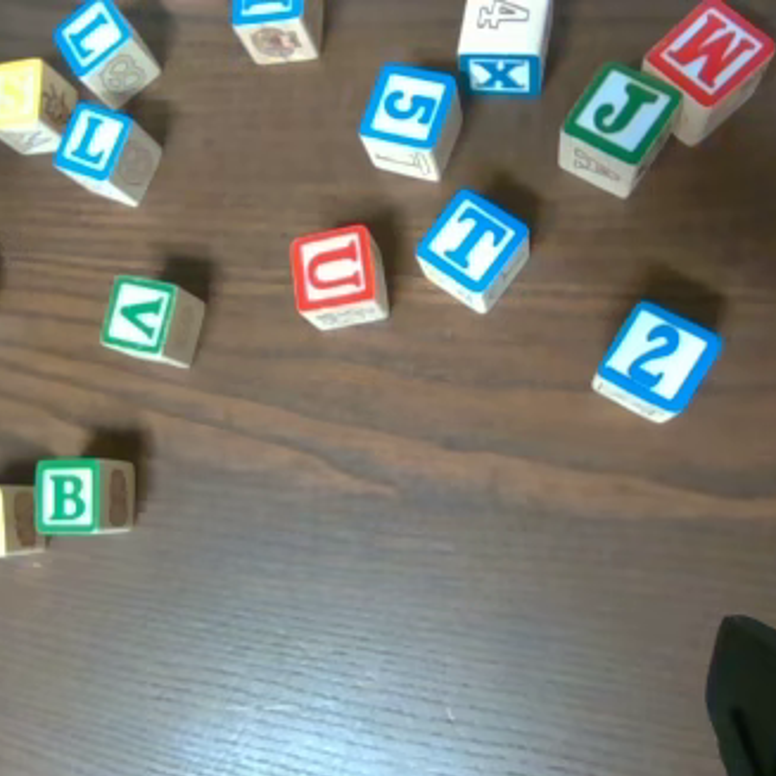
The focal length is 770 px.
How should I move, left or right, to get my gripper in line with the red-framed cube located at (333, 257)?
The side of the gripper that the red-framed cube located at (333, 257) is on is the right.

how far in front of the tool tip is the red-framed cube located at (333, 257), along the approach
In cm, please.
In the pointing direction, the distance still to close between the jaws and the red-framed cube located at (333, 257) is 21.9 cm.

